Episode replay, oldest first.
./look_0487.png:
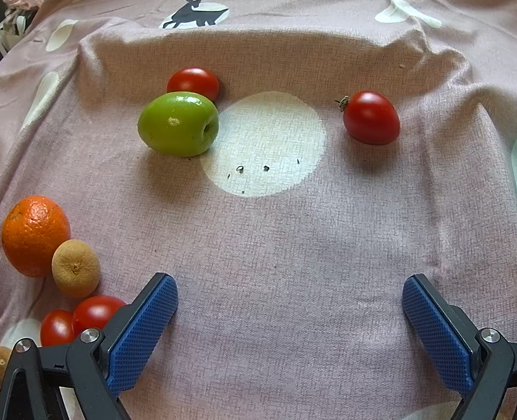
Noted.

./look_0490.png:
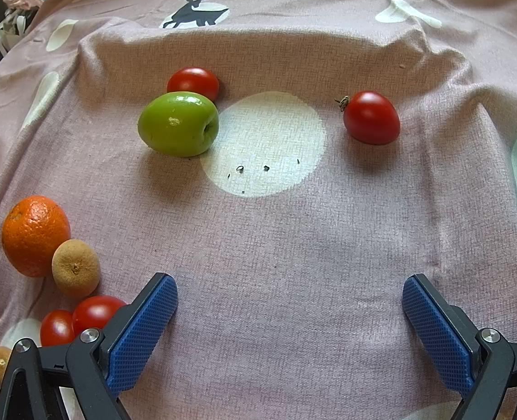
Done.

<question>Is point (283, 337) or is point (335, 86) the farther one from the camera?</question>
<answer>point (335, 86)</answer>
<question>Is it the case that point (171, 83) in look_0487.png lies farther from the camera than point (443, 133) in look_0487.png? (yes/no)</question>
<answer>yes</answer>
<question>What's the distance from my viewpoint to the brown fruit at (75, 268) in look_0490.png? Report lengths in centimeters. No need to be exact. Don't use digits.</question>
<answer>eleven centimetres</answer>
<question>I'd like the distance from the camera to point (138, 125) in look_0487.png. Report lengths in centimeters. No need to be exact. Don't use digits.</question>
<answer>thirteen centimetres</answer>
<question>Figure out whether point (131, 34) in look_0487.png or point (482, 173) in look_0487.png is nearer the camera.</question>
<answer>point (482, 173) in look_0487.png</answer>
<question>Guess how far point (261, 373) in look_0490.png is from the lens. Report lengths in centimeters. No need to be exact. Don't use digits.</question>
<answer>ten centimetres</answer>
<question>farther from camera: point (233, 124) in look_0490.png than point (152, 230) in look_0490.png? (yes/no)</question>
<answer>yes</answer>
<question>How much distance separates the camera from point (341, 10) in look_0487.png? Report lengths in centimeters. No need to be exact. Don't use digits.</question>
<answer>twenty centimetres</answer>
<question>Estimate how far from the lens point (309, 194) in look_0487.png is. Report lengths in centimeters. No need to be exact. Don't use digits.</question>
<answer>thirteen centimetres</answer>
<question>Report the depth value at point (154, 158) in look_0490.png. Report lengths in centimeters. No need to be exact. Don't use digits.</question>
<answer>fifteen centimetres</answer>
